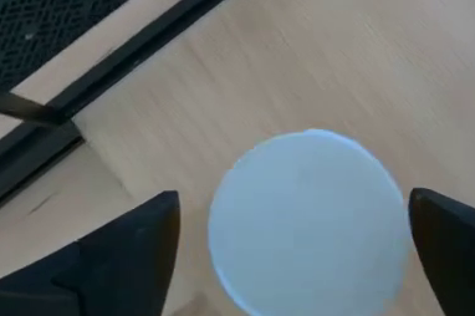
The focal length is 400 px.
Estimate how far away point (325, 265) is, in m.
0.090
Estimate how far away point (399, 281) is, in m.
0.088
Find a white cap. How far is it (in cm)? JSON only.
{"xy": [306, 230], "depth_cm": 9.1}
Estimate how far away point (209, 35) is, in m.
0.164
